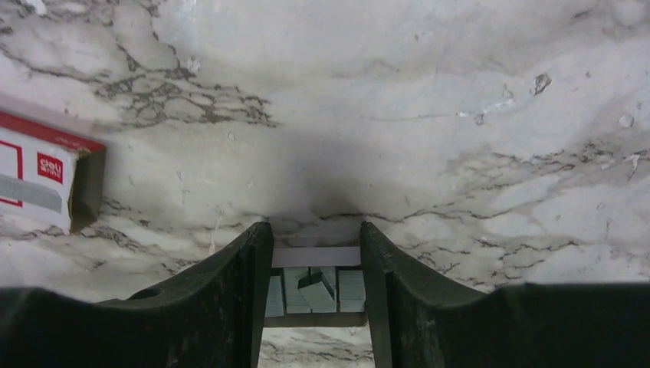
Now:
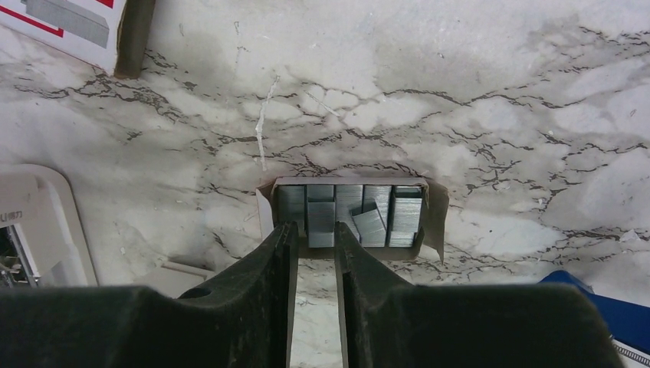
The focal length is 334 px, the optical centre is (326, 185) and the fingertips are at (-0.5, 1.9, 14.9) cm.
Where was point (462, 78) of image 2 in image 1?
[392, 201]
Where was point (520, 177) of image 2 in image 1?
[462, 276]
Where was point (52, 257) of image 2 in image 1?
out of view
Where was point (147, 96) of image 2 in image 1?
[107, 233]
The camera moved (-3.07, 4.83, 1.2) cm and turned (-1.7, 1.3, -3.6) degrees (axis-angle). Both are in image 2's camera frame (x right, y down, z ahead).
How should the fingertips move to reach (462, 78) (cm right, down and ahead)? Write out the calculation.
Match in image 1: (392, 201)
Lens distortion: small
Without the rotation = (392, 201) rotated by (1.7, -1.3, 3.6) degrees = (383, 195)
Disparity in y = 195 - 78 = 117 px
Pixels from centre = 195 - 185 = 10 px
Depth = (focal length * move down - pixels from centre * move ahead) / disparity = (334 * 4.83 - 10 * 1.2) / 117 = (1613.22 - 12) / 117 = 1601.22 / 117 = 13.7 cm
Right of the camera = (x - centre x) * depth / focal length = (462 - 326) * 13.7 / 334 = 5.6 cm
Down from the camera = (y - centre y) * depth / focal length = (78 - 185) * 13.7 / 334 = -4.4 cm
Offset = (right, down, depth) - fingertips = (5.6, -4.4, 13.7) - (-0.5, 1.9, 14.9) = (6.1, -6.3, -1.2) cm
Between the fingers? no
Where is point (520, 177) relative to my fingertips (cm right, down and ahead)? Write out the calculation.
Match in image 1: (462, 276)
Lens distortion: small
Without the rotation = (462, 276) rotated by (1.7, -1.3, 3.6) degrees = (447, 273)
Disparity in y = 273 - 177 = 96 px
Pixels from centre = 273 - 185 = 88 px
Depth = (focal length * move down - pixels from centre * move ahead) / disparity = (334 * 4.83 - 88 * 1.2) / 96 = (1613.22 - 105.6) / 96 = 1507.62 / 96 = 15.7 cm
Right of the camera = (x - centre x) * depth / focal length = (520 - 326) * 15.7 / 334 = 9.1 cm
Down from the camera = (y - centre y) * depth / focal length = (177 - 185) * 15.7 / 334 = -0.4 cm
Offset = (right, down, depth) - fingertips = (9.1, -0.4, 15.7) - (-0.5, 1.9, 14.9) = (9.6, -2.3, 0.8) cm
Between the fingers? no
